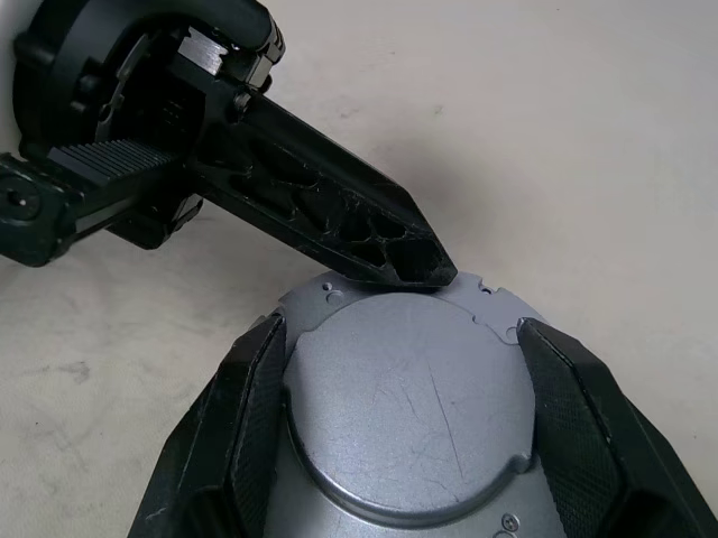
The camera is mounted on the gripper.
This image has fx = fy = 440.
Input: Would you say the point at 643,474 is behind the silver round assembly at 415,421, depth-wise, from the camera's view?
Output: no
Input: camera to the point at 406,522 distance pls
Output: ~0.079 meters
Input: Camera-to-point at 270,103 range?
Output: ~0.104 meters
